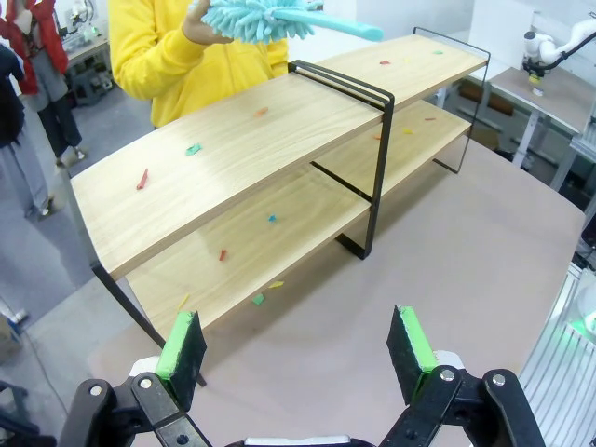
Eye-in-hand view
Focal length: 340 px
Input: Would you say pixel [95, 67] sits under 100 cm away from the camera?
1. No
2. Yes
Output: 1
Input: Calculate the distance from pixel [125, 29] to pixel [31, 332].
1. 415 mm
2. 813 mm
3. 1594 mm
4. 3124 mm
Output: 3
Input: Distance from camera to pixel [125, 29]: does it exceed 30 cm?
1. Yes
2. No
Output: 1
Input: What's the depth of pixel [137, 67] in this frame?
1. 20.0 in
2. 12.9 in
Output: 1
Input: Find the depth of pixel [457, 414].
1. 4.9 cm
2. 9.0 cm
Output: 2
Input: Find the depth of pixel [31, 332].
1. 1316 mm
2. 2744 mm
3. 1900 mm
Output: 1
